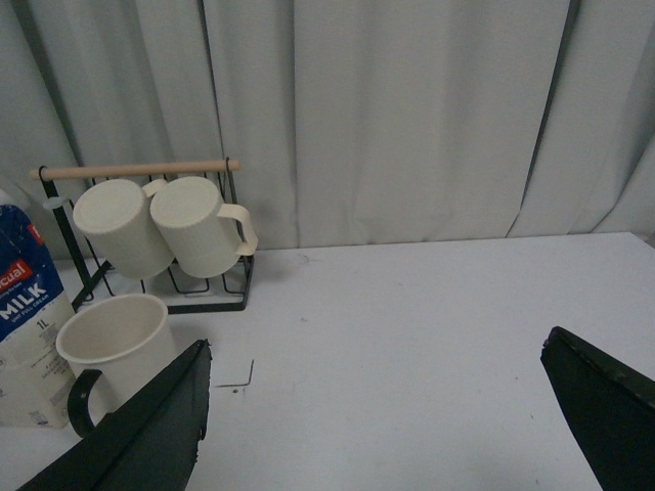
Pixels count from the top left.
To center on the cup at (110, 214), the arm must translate left.
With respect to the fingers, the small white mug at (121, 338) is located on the left.
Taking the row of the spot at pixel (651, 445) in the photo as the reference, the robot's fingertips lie above it.
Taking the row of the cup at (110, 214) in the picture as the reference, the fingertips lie below it.
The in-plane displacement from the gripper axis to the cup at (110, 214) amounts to 23.7cm to the left and 11.0cm down.
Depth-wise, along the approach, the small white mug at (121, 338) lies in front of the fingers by 24.0cm.
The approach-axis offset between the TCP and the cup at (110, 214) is 30.9cm.
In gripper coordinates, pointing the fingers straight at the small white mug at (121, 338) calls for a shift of 22.2cm to the left and 21.8cm down.
